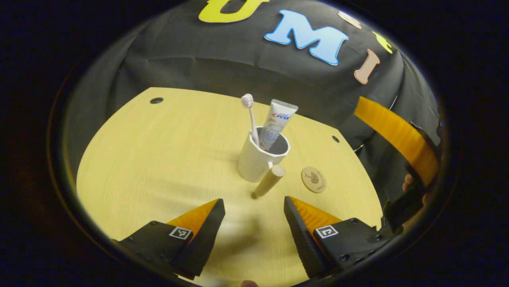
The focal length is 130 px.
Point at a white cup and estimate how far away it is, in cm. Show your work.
Location: (257, 160)
Endpoints: (242, 148), (279, 162)
Apparent size = √((279 − 242)² + (162 − 148)²) = 40 px
True size ≈ 7.6 cm
Distance = focal length × true size ÷ apparent size = 130 × 7.6 ÷ 40 = 24.7 cm
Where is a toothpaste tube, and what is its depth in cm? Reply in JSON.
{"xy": [281, 111], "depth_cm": 19.5}
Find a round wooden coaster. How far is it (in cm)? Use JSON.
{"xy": [313, 178], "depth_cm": 34.5}
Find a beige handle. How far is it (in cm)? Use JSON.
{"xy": [276, 172], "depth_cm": 18.7}
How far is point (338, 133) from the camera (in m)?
0.725
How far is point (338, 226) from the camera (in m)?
0.061
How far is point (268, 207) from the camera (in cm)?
24.1
